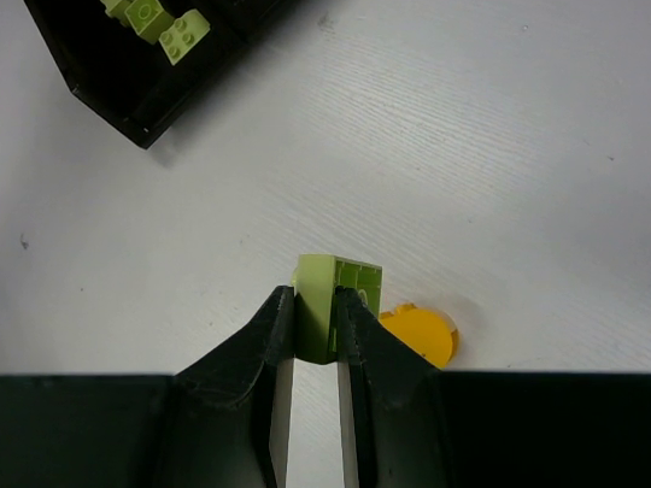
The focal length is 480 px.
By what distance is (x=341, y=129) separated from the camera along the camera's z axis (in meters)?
0.340

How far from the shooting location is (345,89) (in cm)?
34.1

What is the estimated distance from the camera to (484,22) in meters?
0.308

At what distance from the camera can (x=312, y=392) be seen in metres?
0.331

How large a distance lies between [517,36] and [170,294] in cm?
31.5

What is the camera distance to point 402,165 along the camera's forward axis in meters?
0.321

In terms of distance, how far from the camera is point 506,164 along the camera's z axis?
296 mm

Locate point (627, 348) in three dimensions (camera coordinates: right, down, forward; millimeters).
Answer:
(166, 58, 264)

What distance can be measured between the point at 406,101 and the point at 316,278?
8.61 inches

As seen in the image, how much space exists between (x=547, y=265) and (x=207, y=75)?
27.0 centimetres

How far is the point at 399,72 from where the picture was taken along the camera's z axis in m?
0.327

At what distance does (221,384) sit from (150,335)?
1.127ft

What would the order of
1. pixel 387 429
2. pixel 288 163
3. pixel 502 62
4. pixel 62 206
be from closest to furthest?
pixel 387 429 → pixel 502 62 → pixel 288 163 → pixel 62 206

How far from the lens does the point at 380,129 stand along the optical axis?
32.9 centimetres

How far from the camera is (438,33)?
0.319 m

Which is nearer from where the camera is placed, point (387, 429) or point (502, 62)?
point (387, 429)

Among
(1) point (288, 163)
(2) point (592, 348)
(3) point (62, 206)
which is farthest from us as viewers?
(3) point (62, 206)

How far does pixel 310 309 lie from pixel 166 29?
33.6 centimetres

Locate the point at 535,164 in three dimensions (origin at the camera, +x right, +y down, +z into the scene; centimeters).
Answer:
(12.8, -4.9, 28.9)

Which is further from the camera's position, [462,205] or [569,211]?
[462,205]

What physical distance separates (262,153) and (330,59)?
87 millimetres

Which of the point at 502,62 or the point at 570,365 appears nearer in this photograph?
the point at 570,365

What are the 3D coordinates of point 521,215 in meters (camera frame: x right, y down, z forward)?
(0.119, -0.018, 0.290)
